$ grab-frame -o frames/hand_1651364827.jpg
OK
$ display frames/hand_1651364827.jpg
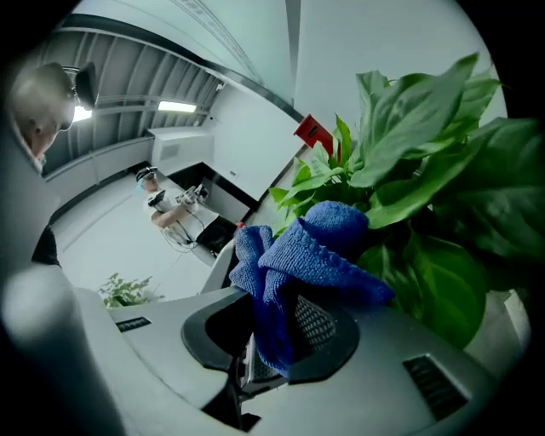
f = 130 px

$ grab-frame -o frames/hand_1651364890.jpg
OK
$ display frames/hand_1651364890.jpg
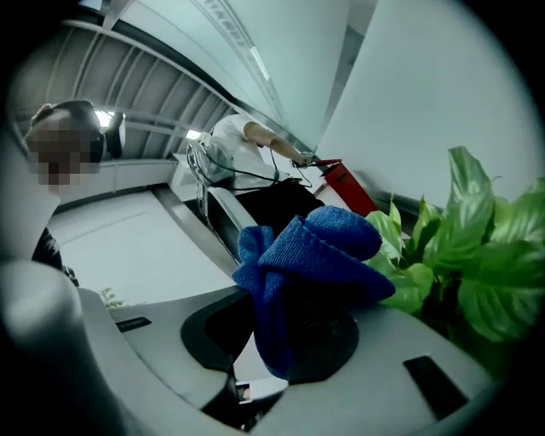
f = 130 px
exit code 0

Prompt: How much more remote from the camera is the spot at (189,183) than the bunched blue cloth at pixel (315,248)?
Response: 3.0 m.

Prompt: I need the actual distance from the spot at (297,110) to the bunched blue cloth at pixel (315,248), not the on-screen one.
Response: approx 1.2 m

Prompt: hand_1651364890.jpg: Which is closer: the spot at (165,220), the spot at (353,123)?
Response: Looks like the spot at (353,123).

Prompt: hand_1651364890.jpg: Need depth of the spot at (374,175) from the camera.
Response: It's about 0.7 m away.

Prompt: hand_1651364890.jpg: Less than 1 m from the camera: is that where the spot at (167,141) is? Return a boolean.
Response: false

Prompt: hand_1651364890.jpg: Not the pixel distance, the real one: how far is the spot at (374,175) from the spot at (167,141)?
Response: It comes to 3.6 m.

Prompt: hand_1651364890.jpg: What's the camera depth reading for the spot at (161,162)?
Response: About 2.1 m from the camera.

